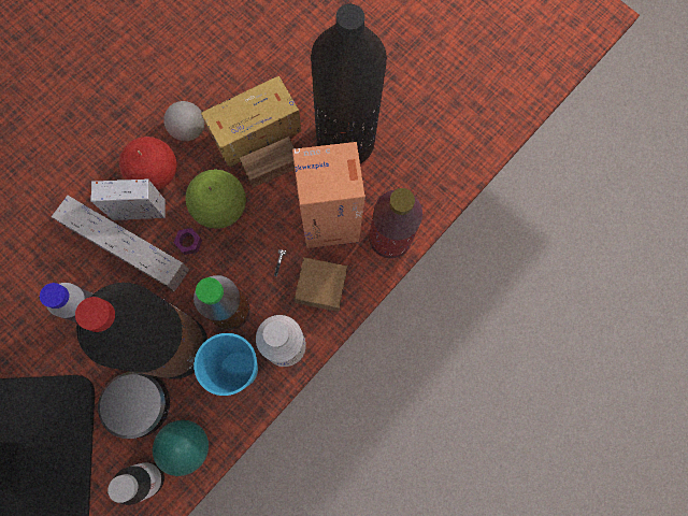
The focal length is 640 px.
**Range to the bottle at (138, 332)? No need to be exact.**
630 millimeters

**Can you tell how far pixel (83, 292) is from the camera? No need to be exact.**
837 millimeters

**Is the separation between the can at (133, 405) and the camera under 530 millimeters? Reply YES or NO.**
NO

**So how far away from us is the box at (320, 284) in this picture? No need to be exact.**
871 millimeters

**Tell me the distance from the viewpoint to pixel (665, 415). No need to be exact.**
1654 millimeters

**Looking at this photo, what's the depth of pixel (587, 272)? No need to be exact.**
1742 millimeters

